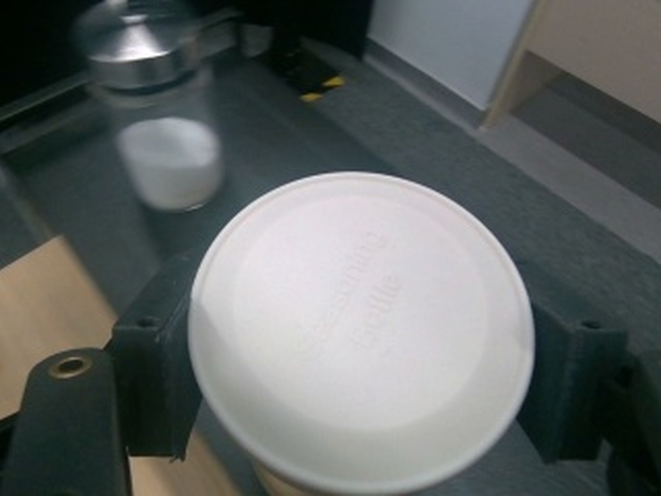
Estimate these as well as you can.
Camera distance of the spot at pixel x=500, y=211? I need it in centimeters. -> 163.4 centimeters.
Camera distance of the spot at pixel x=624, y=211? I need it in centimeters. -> 168.3 centimeters.
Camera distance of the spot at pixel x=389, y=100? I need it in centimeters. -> 192.0 centimeters.
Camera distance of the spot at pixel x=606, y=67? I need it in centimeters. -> 137.1 centimeters.
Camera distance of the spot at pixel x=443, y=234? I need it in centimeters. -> 10.1 centimeters.
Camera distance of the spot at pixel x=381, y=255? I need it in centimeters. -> 9.5 centimeters.
